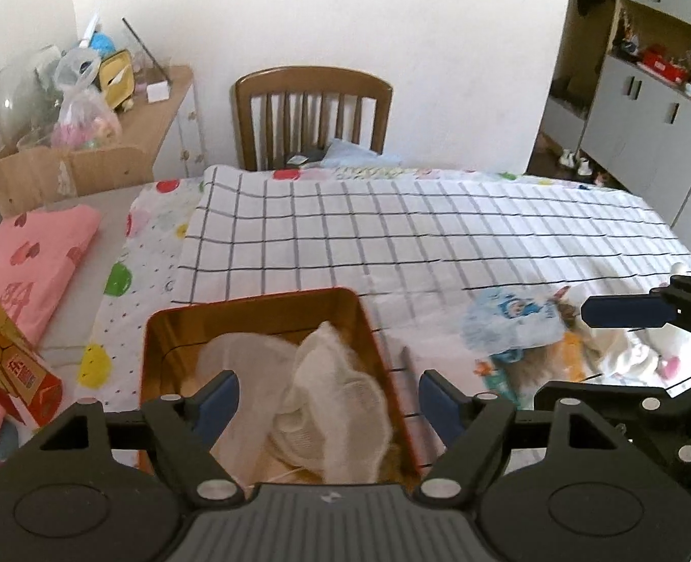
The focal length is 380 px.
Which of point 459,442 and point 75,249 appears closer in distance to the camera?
point 459,442

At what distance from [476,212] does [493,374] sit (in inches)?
11.55

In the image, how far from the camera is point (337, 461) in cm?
21.7

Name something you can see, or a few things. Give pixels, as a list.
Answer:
- white mesh cloth [327, 400]

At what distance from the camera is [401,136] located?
4.158 feet

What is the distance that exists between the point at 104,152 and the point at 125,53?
0.432m

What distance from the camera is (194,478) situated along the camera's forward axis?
0.196 feet

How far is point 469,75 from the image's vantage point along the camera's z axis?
1136 mm

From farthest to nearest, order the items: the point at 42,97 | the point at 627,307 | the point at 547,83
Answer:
the point at 547,83 > the point at 42,97 > the point at 627,307

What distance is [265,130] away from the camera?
3.605ft

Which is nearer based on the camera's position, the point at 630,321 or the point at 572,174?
the point at 630,321

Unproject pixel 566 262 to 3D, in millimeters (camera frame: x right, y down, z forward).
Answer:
(313, -27, 476)

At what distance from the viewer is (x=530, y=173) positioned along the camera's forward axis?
2.259m

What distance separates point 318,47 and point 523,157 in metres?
0.946

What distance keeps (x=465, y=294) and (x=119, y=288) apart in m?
0.396

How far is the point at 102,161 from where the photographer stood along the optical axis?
50.2cm

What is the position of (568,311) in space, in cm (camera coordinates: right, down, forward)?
(26.4, 3.5, 39.5)

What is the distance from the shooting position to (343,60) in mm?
1039
